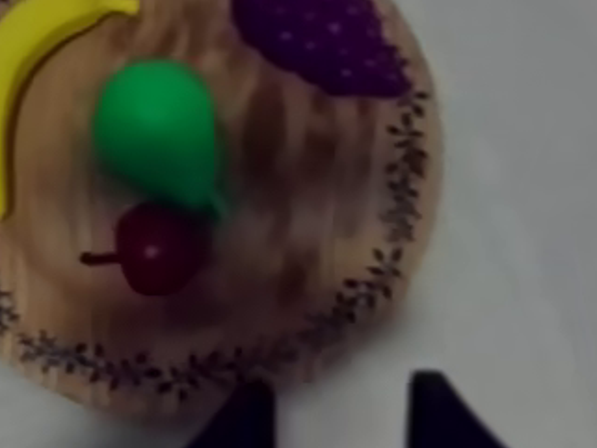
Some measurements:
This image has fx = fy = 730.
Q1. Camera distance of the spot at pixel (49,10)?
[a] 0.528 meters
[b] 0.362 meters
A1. b

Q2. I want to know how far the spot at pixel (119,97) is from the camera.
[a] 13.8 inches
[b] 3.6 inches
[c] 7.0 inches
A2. a

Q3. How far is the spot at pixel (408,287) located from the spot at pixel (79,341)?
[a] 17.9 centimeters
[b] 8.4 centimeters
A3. a

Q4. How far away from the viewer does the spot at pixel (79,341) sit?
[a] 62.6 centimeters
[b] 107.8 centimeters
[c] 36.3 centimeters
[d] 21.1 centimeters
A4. c

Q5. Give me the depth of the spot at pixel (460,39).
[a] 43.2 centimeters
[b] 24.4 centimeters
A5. a

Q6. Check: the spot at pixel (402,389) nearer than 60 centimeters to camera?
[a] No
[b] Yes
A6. b

